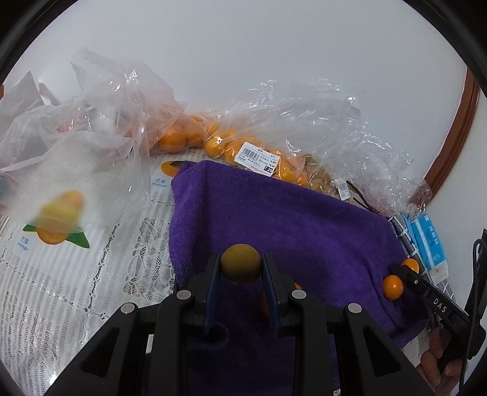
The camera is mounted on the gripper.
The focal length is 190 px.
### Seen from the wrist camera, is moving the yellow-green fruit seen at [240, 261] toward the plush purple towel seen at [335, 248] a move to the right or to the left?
right

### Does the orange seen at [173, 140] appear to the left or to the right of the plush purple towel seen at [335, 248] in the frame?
left

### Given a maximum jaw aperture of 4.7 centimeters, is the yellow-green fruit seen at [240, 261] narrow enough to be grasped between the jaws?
yep

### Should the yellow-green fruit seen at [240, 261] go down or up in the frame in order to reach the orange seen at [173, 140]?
up

